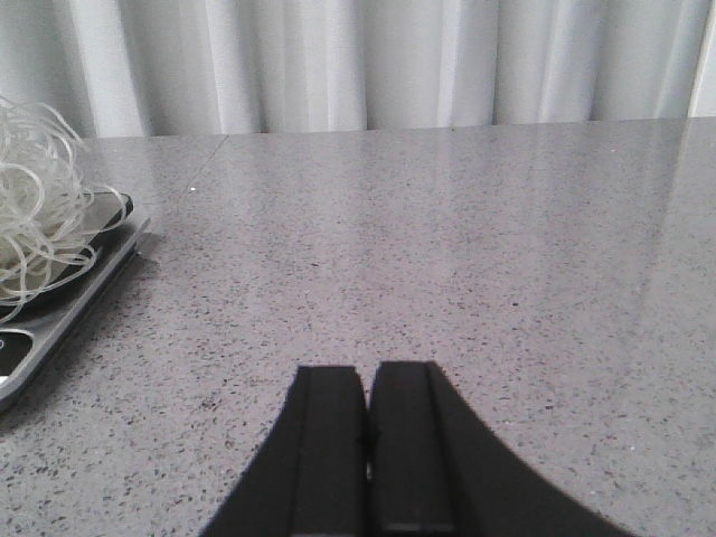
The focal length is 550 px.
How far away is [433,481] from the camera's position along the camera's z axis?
7.7 centimetres

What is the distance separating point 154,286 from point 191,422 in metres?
0.129

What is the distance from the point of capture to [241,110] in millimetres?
678

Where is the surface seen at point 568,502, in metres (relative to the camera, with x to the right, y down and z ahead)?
(0.026, 0.030, 0.067)

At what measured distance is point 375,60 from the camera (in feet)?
2.231

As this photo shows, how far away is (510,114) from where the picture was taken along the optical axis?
0.701 metres

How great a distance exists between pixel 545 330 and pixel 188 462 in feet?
0.597

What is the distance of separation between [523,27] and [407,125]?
177 millimetres

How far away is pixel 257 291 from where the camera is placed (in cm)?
32.9

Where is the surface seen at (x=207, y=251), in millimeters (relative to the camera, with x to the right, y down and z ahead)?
(-102, -3, 382)

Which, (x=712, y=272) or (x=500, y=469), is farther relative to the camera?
(x=712, y=272)

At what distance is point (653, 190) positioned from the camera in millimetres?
462

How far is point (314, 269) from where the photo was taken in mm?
353

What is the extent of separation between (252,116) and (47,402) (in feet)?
1.639

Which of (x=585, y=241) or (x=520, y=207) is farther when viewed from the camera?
(x=520, y=207)

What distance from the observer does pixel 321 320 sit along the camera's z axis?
29.9cm

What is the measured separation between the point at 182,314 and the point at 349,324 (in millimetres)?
94

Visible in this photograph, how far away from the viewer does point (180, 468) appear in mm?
210

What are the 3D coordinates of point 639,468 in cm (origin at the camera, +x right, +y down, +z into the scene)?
(10.5, 7.8, 20.5)

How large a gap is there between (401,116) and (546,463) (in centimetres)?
57.7

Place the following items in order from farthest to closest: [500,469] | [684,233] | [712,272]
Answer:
[684,233]
[712,272]
[500,469]

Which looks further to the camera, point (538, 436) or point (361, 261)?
point (361, 261)

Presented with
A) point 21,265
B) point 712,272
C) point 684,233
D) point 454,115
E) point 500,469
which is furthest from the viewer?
point 454,115
